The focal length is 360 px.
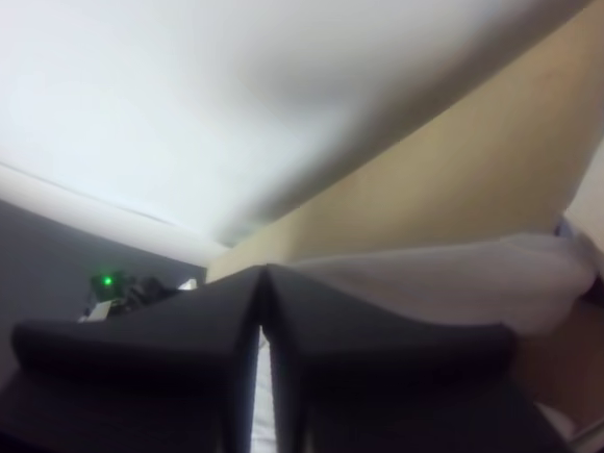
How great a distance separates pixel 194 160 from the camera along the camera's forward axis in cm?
85.4

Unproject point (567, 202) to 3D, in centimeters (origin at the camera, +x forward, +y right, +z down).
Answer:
(21.8, 20.3, -1.0)

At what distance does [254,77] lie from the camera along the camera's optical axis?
573 mm

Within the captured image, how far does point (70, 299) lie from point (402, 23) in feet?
6.07

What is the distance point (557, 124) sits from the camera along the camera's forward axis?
233mm

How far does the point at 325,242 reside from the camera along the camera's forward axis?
1.643 ft

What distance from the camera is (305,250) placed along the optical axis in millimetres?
540

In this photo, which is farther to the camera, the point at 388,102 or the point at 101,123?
the point at 101,123

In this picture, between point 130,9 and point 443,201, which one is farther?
point 130,9

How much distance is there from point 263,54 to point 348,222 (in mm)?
297

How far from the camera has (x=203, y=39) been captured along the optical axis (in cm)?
49.3

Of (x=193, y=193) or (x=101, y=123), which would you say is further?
(x=193, y=193)

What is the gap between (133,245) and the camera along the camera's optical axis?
5.735 feet

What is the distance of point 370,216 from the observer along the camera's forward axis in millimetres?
431

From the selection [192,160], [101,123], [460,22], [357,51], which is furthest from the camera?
[192,160]

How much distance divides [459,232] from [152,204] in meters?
1.09

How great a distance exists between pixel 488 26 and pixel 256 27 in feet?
1.17

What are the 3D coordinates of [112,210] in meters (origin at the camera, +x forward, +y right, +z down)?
(1.290, -0.751, -0.047)

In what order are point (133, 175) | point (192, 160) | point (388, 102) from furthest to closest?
point (133, 175) > point (192, 160) > point (388, 102)

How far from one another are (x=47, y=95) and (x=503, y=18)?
3.032 feet

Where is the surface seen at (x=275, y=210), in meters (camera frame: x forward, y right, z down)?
(1.079, -0.080, -0.047)

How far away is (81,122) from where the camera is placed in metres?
0.73

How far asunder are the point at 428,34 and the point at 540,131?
11.42 inches
